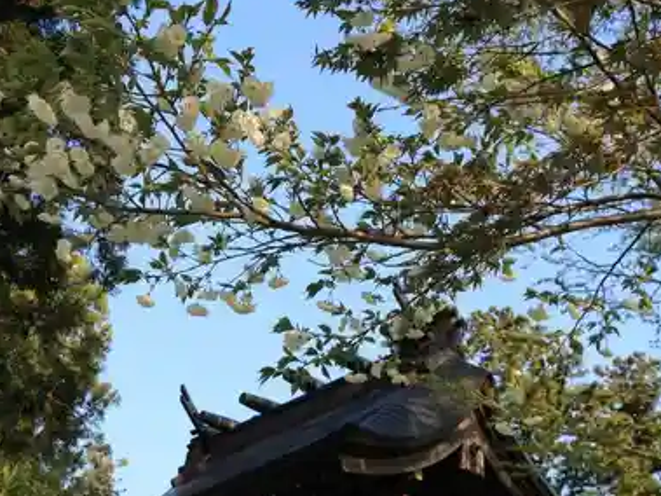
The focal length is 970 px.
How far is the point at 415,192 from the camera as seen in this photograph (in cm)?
430

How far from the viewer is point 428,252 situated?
13.8 ft

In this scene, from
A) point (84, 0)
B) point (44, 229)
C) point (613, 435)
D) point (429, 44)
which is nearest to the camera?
point (84, 0)

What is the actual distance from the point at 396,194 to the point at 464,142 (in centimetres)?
43

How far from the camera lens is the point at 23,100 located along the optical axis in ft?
13.5

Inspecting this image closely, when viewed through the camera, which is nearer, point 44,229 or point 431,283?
point 431,283

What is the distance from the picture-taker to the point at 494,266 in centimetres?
440

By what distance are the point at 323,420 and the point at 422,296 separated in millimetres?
5716

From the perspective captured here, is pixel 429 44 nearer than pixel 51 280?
Yes

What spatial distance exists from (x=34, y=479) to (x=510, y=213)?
7.25 metres

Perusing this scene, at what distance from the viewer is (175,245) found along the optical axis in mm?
4278

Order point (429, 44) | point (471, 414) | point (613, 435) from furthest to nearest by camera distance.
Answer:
1. point (471, 414)
2. point (613, 435)
3. point (429, 44)

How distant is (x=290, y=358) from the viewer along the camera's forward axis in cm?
446

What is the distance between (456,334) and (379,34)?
18.5 feet

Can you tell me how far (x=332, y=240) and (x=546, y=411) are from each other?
1734mm

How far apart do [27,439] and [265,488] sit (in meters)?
5.11

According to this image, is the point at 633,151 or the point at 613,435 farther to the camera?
the point at 613,435

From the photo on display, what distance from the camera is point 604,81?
12.9ft

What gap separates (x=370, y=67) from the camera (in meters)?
4.09

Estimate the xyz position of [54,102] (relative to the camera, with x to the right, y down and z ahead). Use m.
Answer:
(-1.04, -0.55, 3.68)

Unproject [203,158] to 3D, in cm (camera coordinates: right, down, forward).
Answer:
(-49, -35, 377)

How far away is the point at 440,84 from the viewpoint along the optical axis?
4071 millimetres

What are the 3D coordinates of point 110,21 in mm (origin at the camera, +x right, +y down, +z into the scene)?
(-744, -766, 3302)
